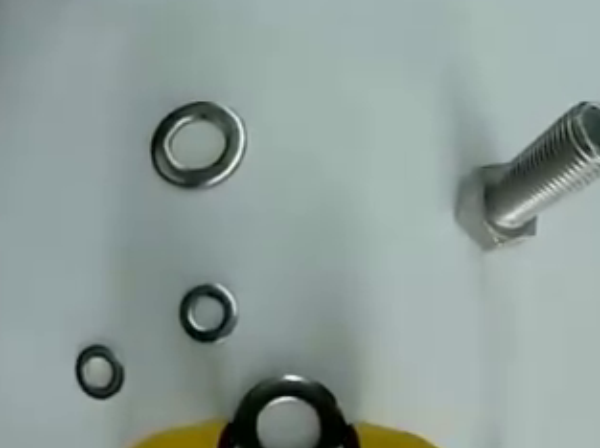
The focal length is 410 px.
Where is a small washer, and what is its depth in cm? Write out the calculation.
Position in the image: (207, 311)
Edge pixels: (179, 313), (236, 313)
Size in pixels = 236 - 179 = 57 px
Real size ≈ 1.9 cm
Depth = focal length * real size / size in pixels = 410 * 1.9 / 57 = 13.7 cm
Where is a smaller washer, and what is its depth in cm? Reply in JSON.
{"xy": [100, 370], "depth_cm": 12.7}
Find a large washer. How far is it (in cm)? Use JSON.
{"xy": [288, 395], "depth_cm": 12.3}
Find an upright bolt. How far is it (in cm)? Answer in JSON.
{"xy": [537, 177], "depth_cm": 9.4}
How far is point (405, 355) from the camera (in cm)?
12.6
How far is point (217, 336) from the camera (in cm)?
12.8
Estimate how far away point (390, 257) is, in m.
0.133
